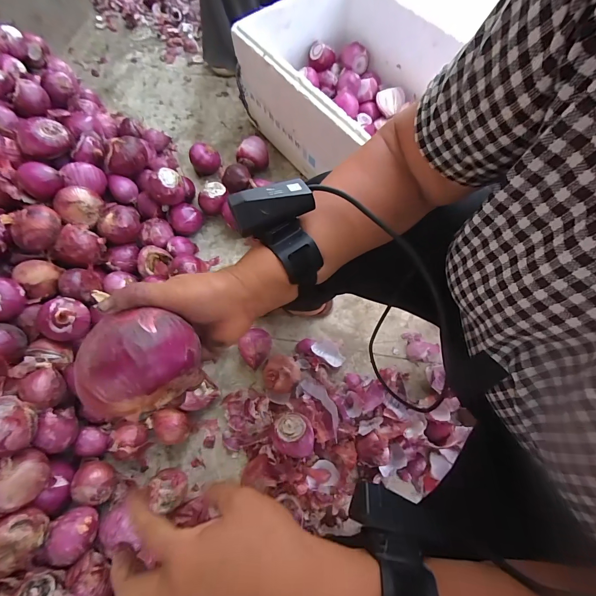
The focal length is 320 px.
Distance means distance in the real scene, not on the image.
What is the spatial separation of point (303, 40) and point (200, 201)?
554 mm

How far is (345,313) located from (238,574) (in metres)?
0.667

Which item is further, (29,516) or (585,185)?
(29,516)

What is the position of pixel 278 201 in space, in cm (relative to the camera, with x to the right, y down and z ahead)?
(-1.6, -8.0, 26.5)

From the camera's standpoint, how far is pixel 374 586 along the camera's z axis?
19.8 cm

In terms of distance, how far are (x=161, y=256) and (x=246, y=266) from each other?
0.610m

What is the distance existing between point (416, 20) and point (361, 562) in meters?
1.078

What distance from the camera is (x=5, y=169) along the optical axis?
0.698 m

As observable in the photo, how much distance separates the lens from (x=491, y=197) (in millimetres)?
230

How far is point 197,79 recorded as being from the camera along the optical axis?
109.1cm

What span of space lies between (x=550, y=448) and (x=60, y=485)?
78.4 centimetres

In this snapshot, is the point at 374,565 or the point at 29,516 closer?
the point at 374,565

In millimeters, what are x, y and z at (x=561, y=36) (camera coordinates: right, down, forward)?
(135, -134, 163)

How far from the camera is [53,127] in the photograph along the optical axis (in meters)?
0.754

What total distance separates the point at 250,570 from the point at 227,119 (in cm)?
116.0

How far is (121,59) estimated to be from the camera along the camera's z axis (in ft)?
3.625

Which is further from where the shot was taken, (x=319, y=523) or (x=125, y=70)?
(x=125, y=70)

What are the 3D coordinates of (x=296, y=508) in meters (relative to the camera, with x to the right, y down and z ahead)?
(-0.003, 0.428, 0.648)

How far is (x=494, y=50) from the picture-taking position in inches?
7.96

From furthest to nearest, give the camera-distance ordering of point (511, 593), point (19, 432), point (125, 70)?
point (125, 70) > point (19, 432) > point (511, 593)

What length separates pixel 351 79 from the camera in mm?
911

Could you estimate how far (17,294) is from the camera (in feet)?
2.070

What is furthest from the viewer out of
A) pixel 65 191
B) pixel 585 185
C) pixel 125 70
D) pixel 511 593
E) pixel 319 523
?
pixel 125 70
